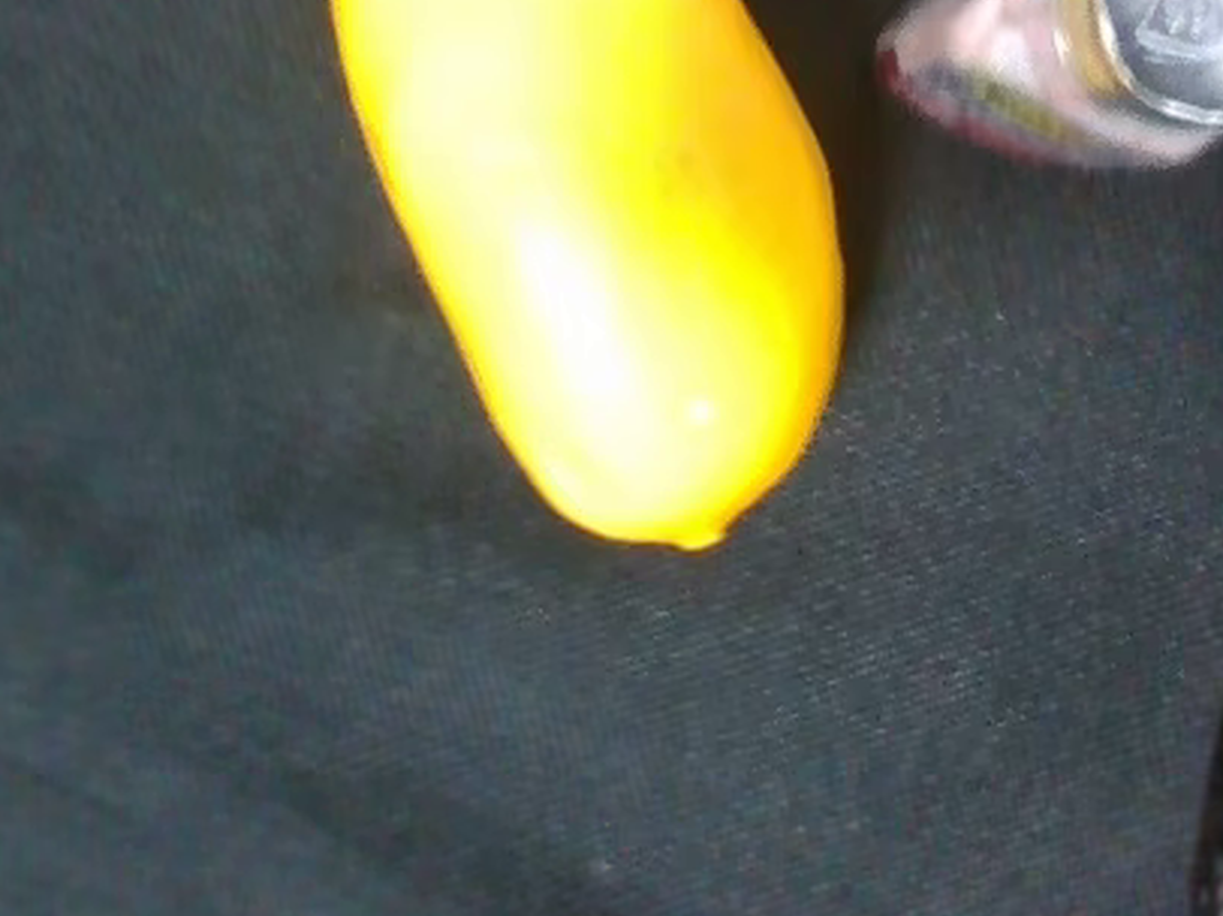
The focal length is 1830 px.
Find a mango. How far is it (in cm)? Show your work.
Position in the image: (591, 146)
Endpoints: (398, 222), (767, 52)
Size in pixels = sqrt((767 - 398)^2 + (222 - 52)^2) = 406 px
Physical size: about 5.7 cm
Depth = focal length * physical size / size in pixels = 1830 * 5.7 / 406 = 25.7 cm
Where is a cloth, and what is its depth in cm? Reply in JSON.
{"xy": [4, 369], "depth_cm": 29.5}
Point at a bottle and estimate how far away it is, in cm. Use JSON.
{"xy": [1167, 1], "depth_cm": 22.0}
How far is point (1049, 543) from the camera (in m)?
0.304
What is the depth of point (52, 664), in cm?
30.0
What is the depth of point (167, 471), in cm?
29.7
